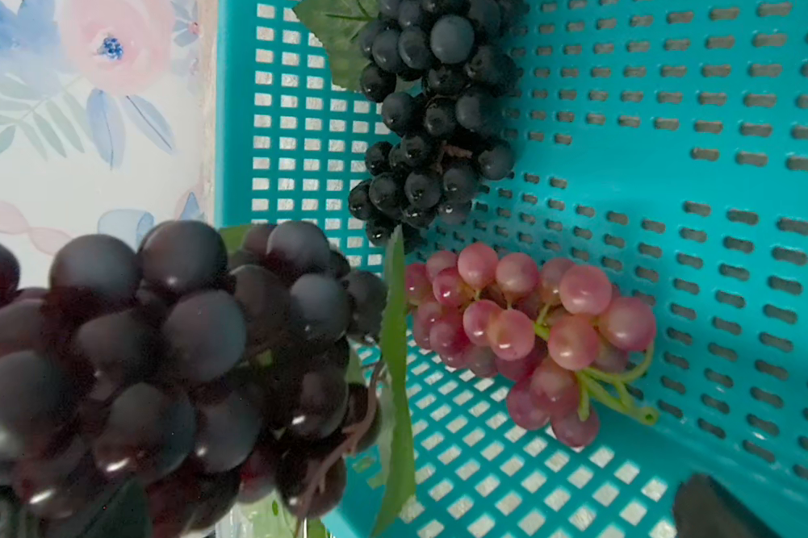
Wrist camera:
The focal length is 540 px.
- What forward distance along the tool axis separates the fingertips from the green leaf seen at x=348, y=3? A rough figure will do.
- About 23 centimeters, forward only.
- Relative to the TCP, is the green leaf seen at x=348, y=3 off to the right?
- No.
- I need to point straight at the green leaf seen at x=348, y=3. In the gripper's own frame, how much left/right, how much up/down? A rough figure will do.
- Go 4 centimeters to the left and 4 centimeters up.
